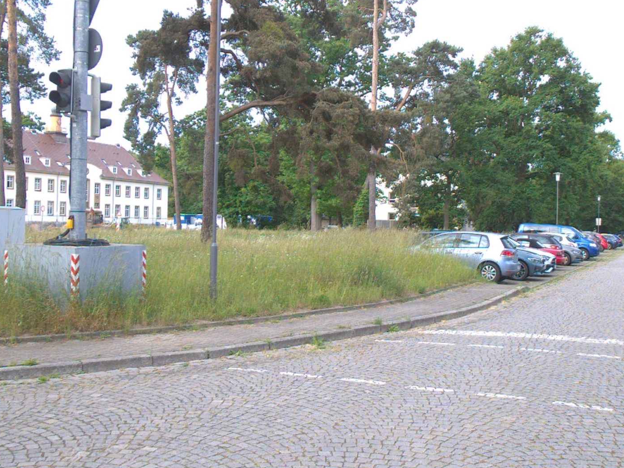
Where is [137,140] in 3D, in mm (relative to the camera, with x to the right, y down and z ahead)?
(-17851, -9115, 73353)

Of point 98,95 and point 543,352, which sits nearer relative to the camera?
point 543,352

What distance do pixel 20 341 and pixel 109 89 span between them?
3901mm

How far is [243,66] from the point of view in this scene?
91.5ft

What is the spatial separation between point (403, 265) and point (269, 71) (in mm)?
8747

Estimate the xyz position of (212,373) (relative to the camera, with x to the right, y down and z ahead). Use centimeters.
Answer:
(-108, 145, 788)

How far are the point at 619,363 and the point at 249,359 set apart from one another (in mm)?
4413

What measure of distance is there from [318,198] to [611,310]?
58895 millimetres

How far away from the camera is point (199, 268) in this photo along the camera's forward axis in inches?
534

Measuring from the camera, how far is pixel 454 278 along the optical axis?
18.4 metres

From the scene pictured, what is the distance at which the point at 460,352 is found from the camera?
9319mm

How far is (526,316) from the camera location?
13357 mm

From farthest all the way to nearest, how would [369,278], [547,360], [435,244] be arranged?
[435,244] > [369,278] > [547,360]

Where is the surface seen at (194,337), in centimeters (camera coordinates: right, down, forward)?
(-160, 134, 982)

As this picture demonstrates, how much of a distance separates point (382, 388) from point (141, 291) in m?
4.57

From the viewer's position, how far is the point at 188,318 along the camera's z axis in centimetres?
1036

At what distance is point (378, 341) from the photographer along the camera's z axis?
34.6ft

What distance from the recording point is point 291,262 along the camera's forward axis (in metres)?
13.2

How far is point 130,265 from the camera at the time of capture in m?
9.83

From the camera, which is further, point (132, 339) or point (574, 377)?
point (132, 339)

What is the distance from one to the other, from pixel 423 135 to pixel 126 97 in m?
30.2

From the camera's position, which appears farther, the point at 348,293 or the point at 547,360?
the point at 348,293

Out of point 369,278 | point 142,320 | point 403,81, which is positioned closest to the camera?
point 142,320
